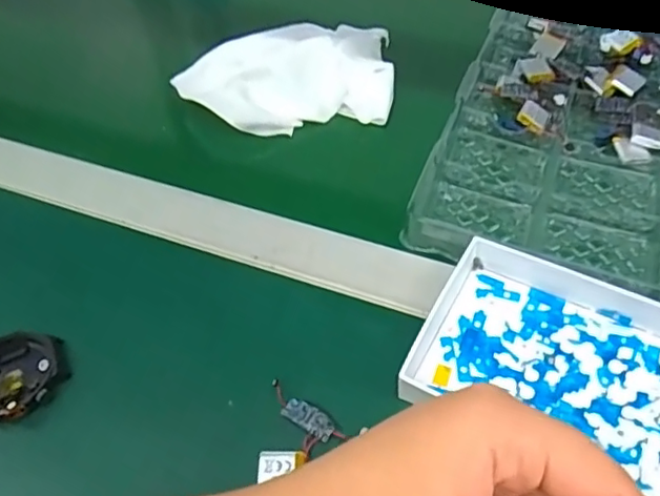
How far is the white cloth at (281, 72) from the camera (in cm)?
48.5
